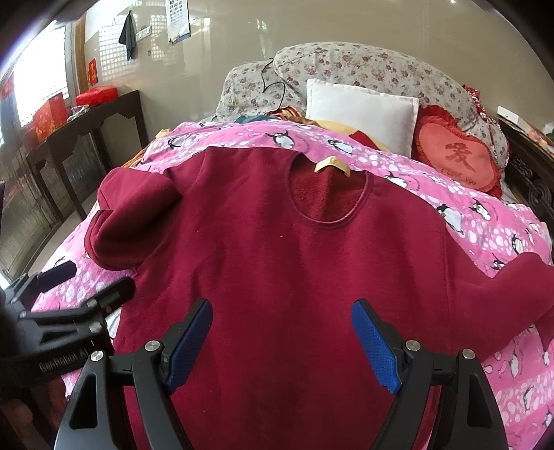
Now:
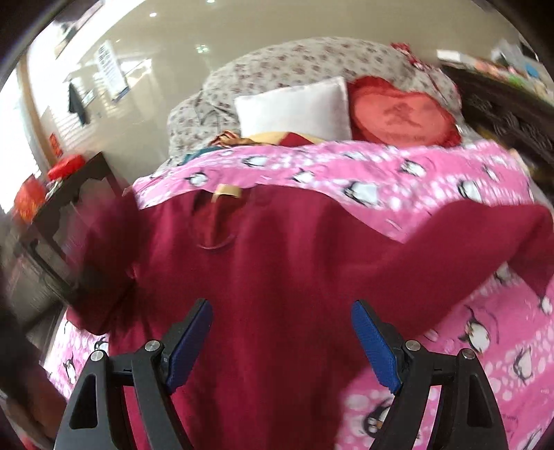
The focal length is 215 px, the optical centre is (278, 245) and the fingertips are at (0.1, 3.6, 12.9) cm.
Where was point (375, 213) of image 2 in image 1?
[460, 240]
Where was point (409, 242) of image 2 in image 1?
[494, 277]
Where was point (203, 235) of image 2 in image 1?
[306, 203]
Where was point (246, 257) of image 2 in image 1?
[363, 243]
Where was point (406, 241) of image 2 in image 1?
[491, 275]
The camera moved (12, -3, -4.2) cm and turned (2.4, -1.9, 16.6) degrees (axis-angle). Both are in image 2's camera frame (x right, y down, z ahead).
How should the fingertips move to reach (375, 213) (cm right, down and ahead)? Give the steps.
Match in image 1: (460, 240)
Lens distortion: too large to triangulate
Estimated depth ≈ 24.7 cm
Right of the camera ≈ 12.1 cm
Down from the camera ≈ -4.1 cm
Offset = (right, down, depth) - fingertips = (12.1, -4.1, 24.7) - (0.1, 3.6, 12.9) = (12.0, -7.7, 11.8) cm
Between the fingers? no
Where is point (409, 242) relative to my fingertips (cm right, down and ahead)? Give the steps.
Match in image 1: (494, 277)
Lens distortion: too large to triangulate
Estimated depth ≈ 15.0 cm
Right of the camera ≈ 10.5 cm
Down from the camera ≈ -0.2 cm
Offset = (right, down, depth) - fingertips = (10.5, -0.2, 15.0) - (0.1, 3.6, 12.9) = (10.4, -3.8, 2.1) cm
Between the fingers? no
